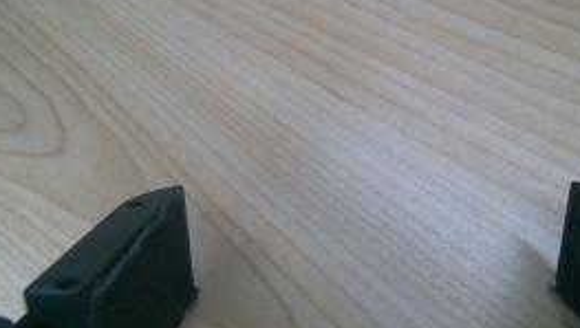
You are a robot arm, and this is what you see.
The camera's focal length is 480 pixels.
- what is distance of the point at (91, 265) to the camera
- 6.4 centimeters
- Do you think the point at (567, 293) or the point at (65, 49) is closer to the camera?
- the point at (567, 293)
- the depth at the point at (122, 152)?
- 12.3 centimeters
